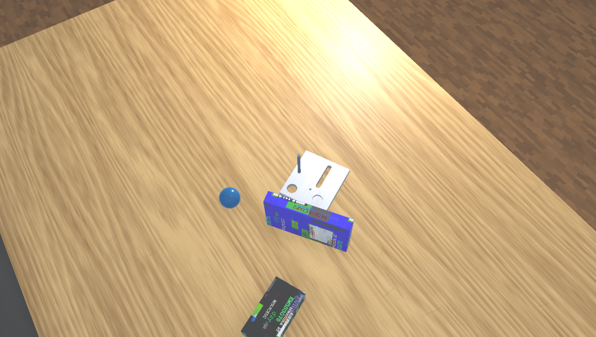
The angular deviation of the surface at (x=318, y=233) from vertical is 0 deg.
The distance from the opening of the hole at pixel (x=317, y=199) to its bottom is 0.4 cm.
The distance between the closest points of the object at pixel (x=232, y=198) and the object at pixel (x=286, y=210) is 6.1 cm.
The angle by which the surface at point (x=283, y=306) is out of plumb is 90 deg.
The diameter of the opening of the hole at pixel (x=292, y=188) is 2.0 cm.
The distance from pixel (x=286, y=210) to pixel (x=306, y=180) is 13.5 cm.
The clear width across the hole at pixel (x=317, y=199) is 1.9 cm.
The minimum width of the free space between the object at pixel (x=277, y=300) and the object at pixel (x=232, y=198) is 15.7 cm.
